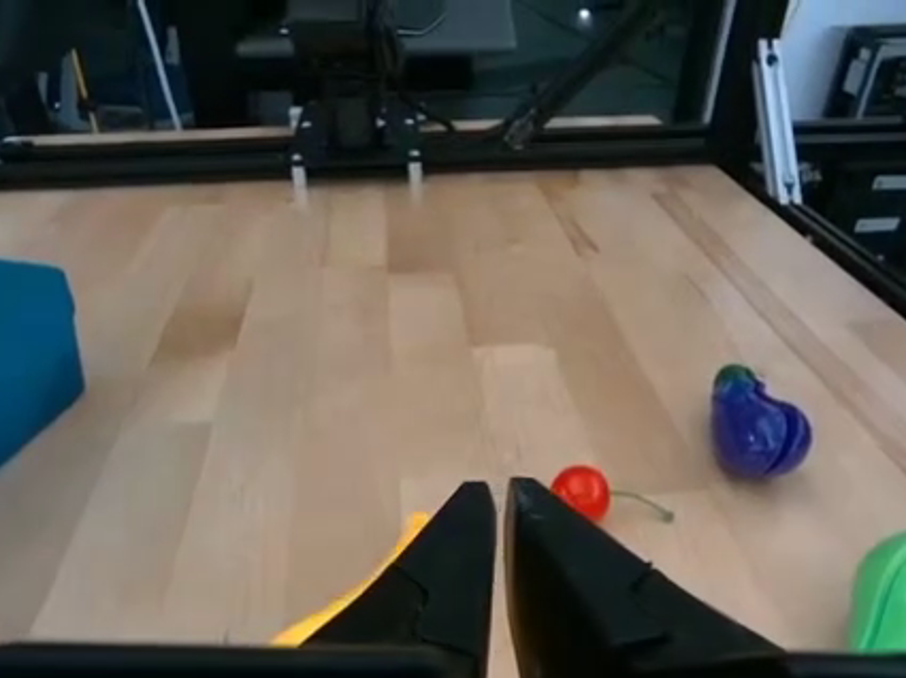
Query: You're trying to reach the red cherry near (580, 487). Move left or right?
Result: Right
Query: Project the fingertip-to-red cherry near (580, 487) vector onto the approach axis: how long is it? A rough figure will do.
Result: 0.16 m
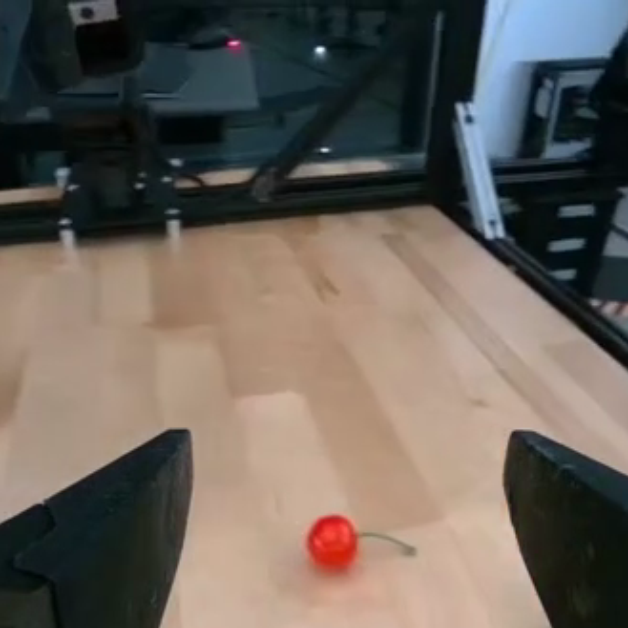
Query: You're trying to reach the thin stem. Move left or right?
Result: Right
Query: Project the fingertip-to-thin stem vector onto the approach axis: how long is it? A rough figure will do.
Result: 0.17 m
